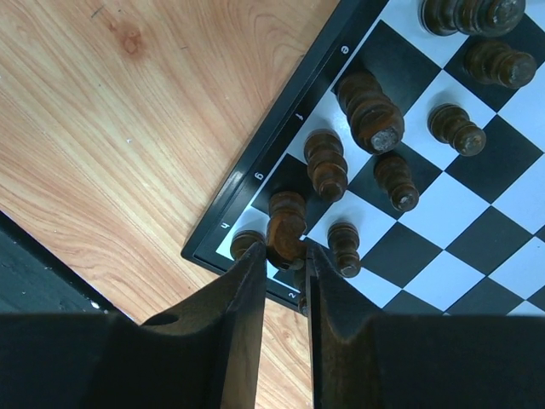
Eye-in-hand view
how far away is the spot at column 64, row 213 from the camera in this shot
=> ~19.9 cm
